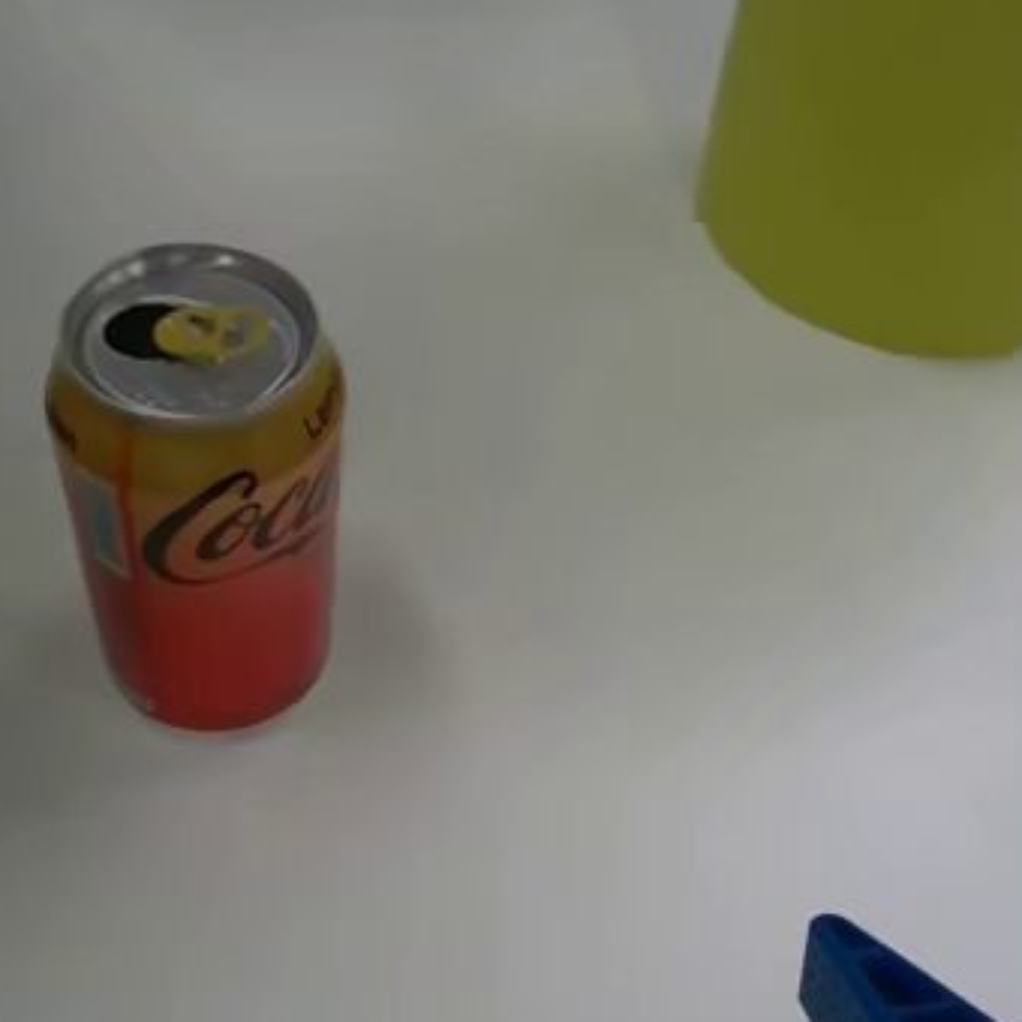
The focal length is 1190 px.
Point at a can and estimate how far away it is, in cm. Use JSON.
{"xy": [193, 437], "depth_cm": 23.7}
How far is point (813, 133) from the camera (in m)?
0.412
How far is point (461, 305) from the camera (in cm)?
44.6
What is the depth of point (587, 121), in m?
0.524
